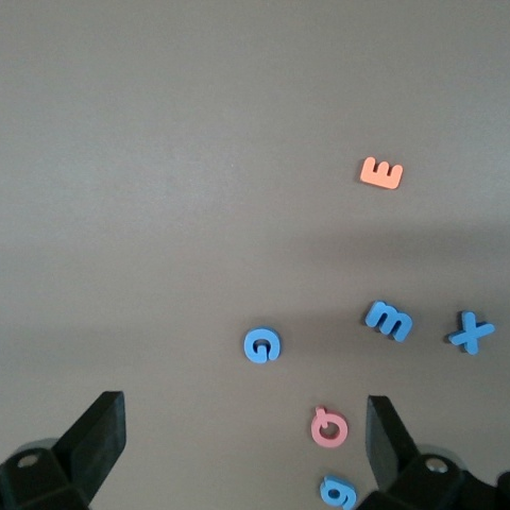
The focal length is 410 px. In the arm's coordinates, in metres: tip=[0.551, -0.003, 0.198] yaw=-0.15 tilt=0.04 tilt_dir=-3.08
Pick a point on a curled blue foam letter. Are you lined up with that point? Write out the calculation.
Curled blue foam letter: pixel (262, 340)
Spot straight below the gripper: (269, 307)
Offset right in the image ≈ -0.006 m
Offset up in the image ≈ -0.030 m
Image right, in the arm's axes = (cos(yaw), sin(yaw)) = (cos(-0.15), sin(-0.15)) = (0.989, -0.149)
Image up, in the arm's axes = (-sin(yaw), cos(yaw)) = (0.149, 0.989)
Move = offset right × image right + offset up × image up = -0.006 × (0.989, -0.149) + (-0.030) × (0.149, 0.989) = (-0.010, -0.029) m
Goal = tip + move = (0.551, -0.003) + (-0.010, -0.029) = (0.541, -0.032) m
Distance to move = √((-0.010)² + (-0.029)²) = 0.031 m
Lined up (within 0.02 m)? 0.031 ≥ 0.02, so no
